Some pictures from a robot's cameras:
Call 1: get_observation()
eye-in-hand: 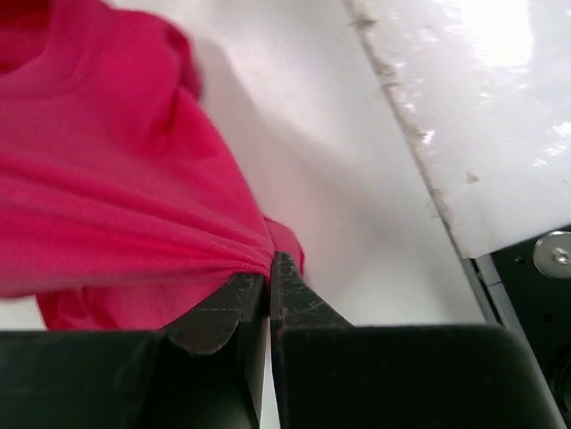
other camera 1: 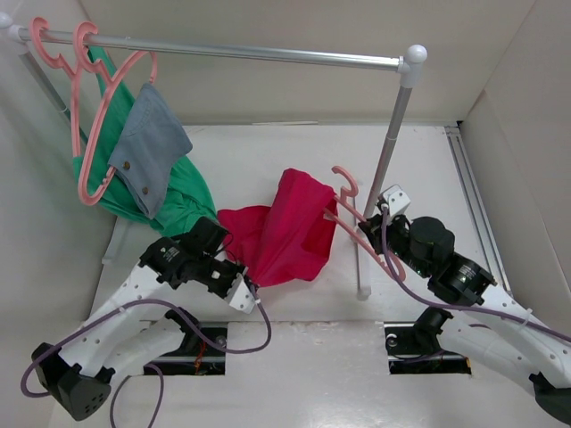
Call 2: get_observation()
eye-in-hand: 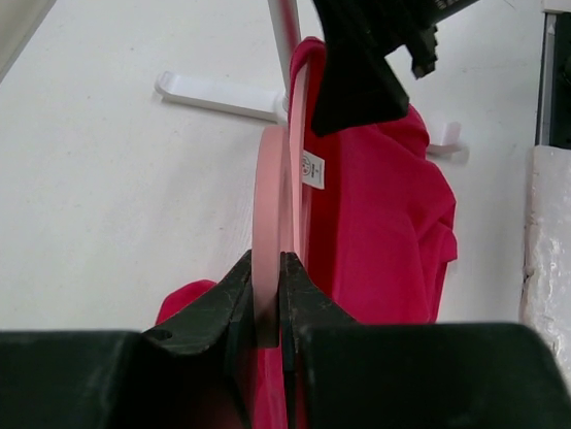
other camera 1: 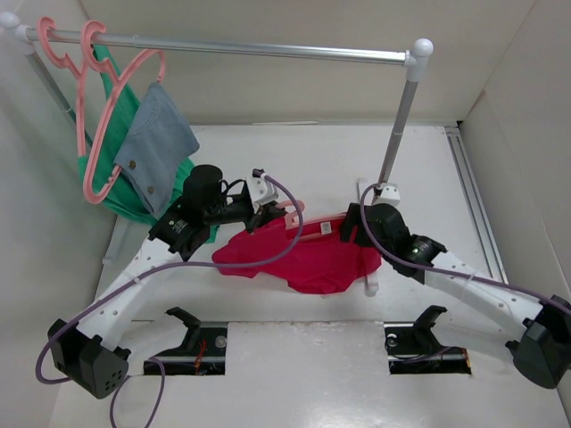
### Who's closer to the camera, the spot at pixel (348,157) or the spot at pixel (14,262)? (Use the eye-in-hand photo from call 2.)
The spot at pixel (348,157).

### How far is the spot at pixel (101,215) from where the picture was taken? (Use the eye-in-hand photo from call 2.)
Around 18.1 inches.

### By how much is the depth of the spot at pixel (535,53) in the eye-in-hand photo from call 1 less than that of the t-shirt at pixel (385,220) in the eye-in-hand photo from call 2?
5.7 inches.

